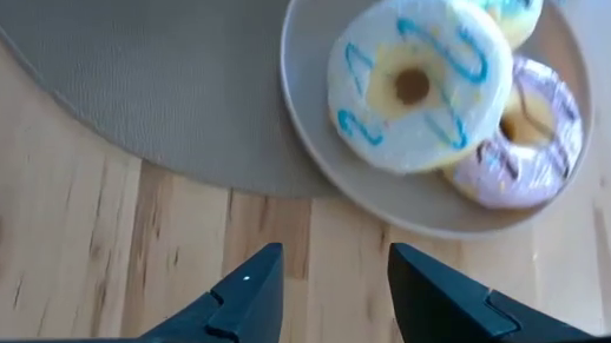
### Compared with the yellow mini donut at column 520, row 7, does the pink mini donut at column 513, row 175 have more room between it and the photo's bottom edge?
no

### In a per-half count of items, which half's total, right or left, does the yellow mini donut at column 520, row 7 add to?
right

